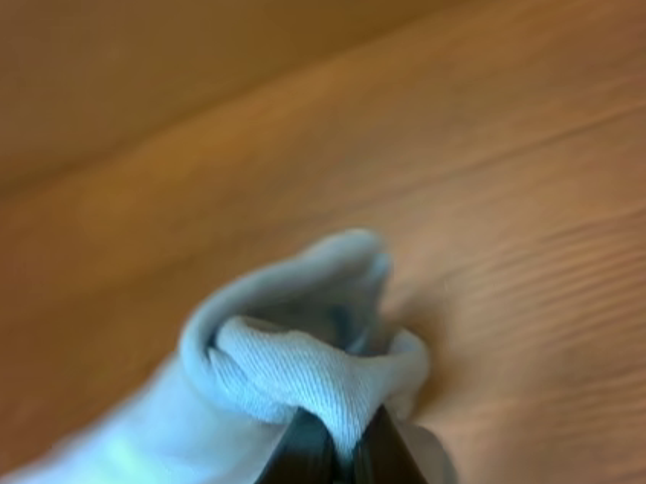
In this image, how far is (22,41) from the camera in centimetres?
40.2

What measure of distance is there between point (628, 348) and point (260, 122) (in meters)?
0.405

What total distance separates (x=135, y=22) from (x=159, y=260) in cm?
23.8

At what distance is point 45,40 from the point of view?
0.406 m

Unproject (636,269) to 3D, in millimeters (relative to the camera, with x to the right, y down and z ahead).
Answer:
(256, 22, 394)

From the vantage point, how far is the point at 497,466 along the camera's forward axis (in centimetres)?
39.7

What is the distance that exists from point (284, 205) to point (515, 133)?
0.759 ft

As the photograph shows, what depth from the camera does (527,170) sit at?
43.7cm

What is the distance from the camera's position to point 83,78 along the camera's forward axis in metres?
0.460

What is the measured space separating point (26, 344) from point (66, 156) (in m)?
0.217

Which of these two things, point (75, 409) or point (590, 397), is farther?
point (75, 409)

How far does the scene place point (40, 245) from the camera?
592 millimetres

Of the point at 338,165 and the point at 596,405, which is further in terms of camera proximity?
the point at 338,165

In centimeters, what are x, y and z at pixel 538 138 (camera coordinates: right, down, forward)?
(19.6, -9.4, 43.9)

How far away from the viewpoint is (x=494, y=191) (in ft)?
1.450

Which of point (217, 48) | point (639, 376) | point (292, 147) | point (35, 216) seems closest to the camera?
point (639, 376)

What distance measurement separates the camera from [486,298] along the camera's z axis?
0.426 metres

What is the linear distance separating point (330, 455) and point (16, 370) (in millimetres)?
610

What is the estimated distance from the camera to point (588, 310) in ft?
1.307

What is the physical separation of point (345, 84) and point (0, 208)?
45.5 cm

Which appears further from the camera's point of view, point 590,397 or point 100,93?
point 100,93

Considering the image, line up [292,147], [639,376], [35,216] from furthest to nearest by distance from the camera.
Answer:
[35,216] → [292,147] → [639,376]

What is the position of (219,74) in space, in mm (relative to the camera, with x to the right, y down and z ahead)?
(-105, -171, 504)
